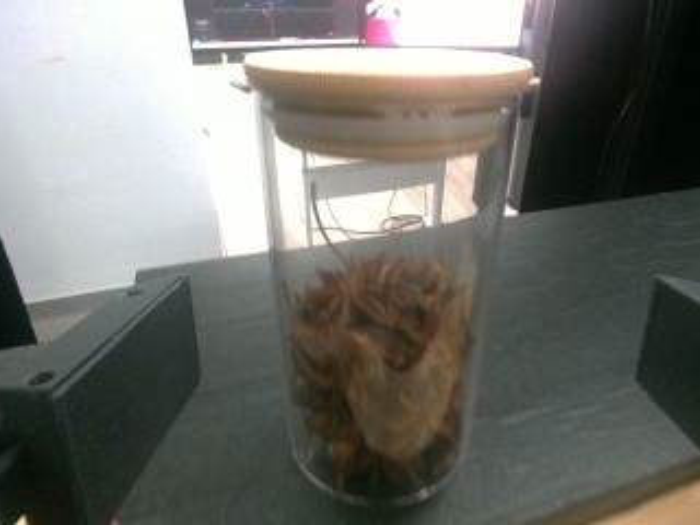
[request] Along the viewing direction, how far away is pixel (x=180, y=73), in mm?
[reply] approximately 1729 mm
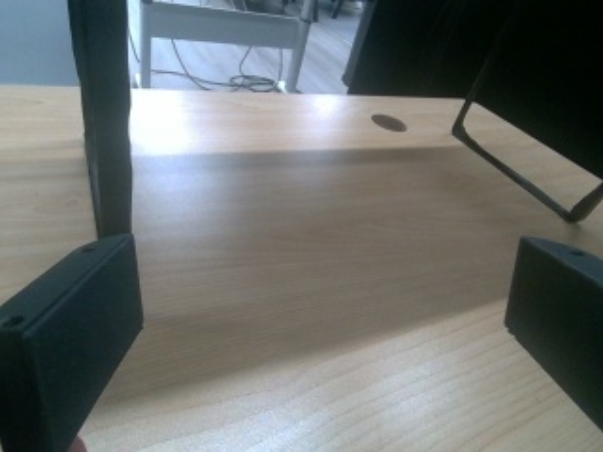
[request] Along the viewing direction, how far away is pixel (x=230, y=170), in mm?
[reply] approximately 321 mm
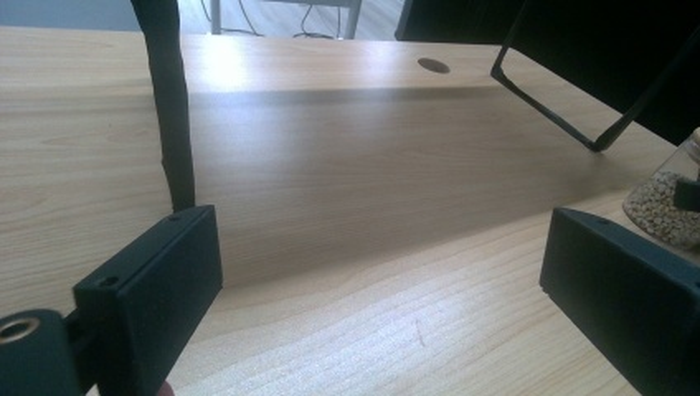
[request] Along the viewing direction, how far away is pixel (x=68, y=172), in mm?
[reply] approximately 208 mm
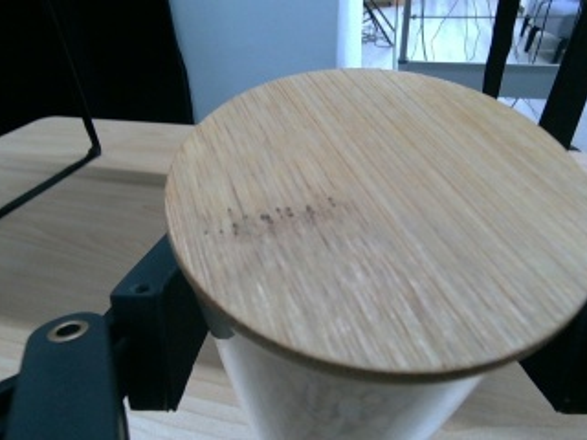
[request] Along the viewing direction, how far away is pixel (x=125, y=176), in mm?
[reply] approximately 408 mm
